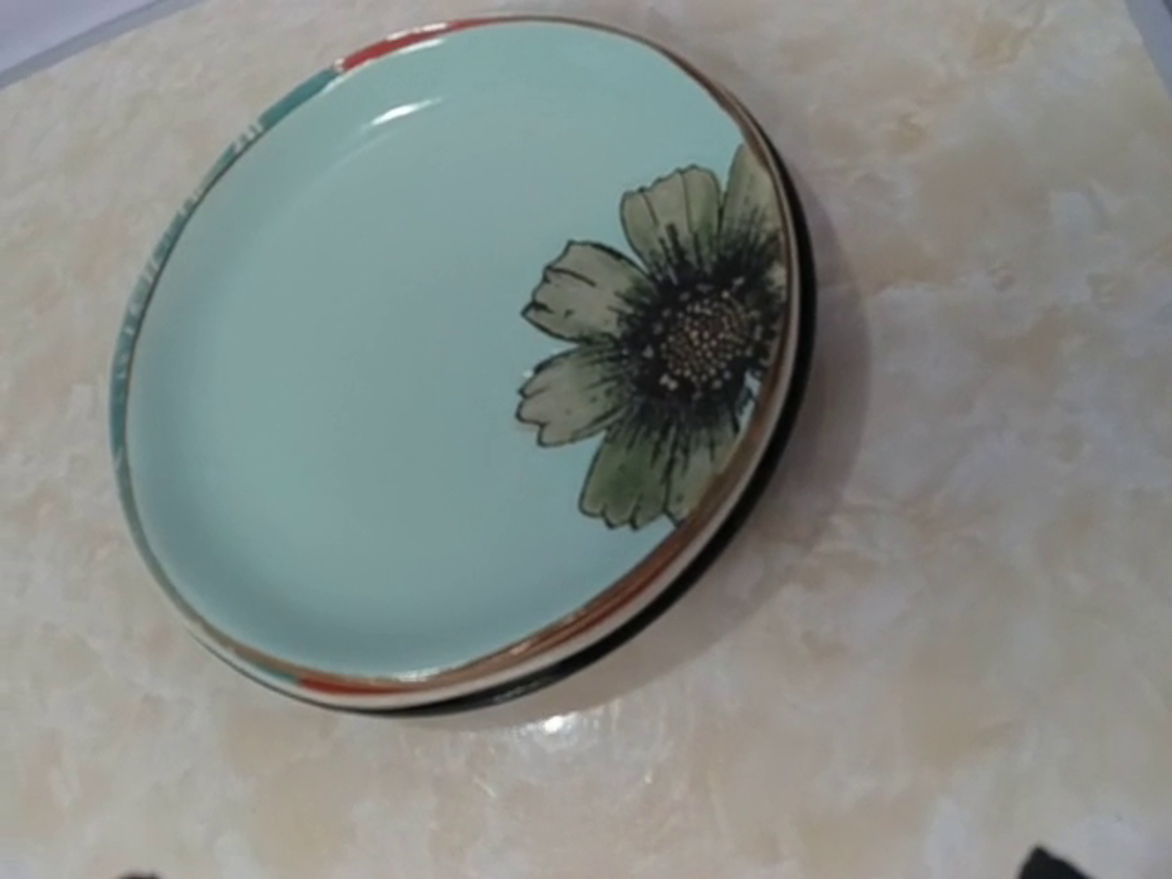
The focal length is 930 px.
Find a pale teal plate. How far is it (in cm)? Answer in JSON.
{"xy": [453, 370], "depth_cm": 25.7}
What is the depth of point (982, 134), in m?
0.266
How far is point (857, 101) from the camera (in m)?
0.282
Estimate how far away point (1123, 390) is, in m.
0.230
